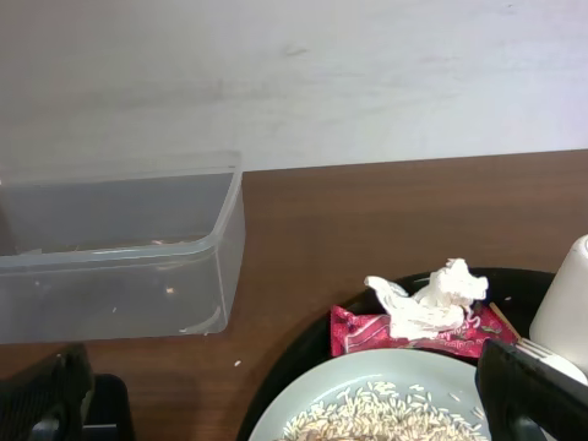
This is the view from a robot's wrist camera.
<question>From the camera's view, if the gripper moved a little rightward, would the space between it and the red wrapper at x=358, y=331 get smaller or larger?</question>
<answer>smaller</answer>
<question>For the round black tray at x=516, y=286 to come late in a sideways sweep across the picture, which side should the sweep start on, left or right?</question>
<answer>left</answer>
